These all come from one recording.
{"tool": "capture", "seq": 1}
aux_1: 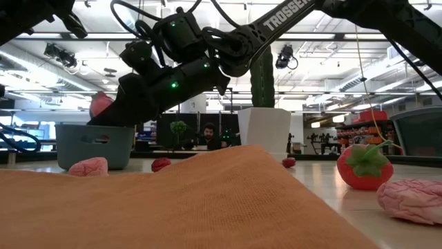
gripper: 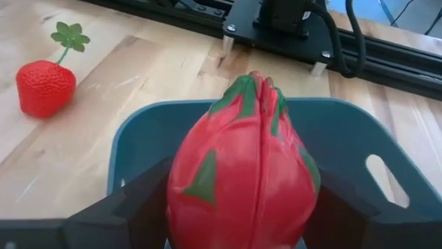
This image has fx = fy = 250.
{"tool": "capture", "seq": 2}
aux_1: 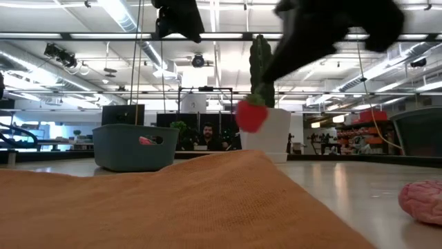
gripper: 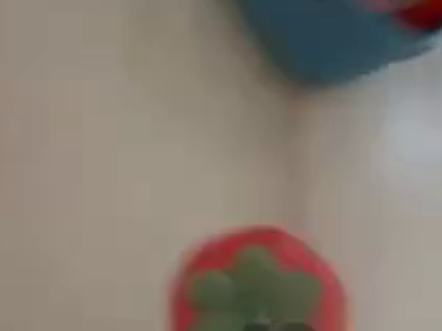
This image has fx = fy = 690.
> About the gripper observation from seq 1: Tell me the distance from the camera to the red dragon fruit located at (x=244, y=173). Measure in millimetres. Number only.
67
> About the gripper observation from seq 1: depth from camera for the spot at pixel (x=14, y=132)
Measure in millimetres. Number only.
170
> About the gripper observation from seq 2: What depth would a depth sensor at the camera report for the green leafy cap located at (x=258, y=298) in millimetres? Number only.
140
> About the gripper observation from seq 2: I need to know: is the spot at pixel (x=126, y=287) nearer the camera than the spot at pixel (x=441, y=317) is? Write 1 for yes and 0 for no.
1
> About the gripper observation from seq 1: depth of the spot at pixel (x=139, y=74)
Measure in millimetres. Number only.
235
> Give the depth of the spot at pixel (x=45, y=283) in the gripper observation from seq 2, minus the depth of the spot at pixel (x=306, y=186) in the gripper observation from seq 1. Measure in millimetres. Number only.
130
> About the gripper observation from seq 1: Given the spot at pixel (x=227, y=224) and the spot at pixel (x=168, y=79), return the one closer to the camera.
spot at pixel (x=227, y=224)
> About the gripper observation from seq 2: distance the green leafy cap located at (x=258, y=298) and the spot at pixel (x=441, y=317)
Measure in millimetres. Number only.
170
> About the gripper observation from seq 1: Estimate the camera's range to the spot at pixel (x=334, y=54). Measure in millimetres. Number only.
275
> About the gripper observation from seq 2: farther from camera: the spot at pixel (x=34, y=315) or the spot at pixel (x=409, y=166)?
spot at pixel (x=409, y=166)
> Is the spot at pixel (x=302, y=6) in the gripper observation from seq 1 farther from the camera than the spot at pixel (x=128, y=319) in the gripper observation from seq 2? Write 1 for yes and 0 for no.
1
